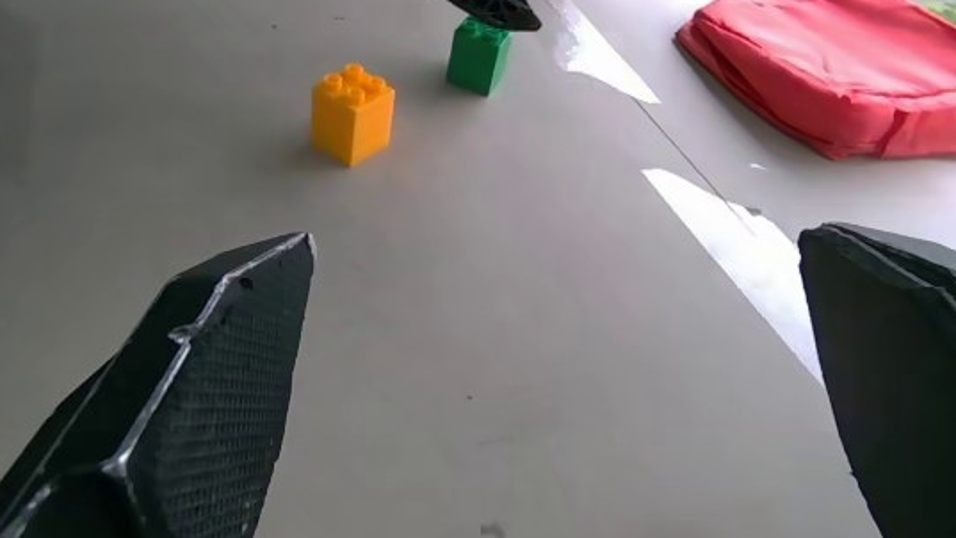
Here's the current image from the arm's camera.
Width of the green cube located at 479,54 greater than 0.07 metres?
no
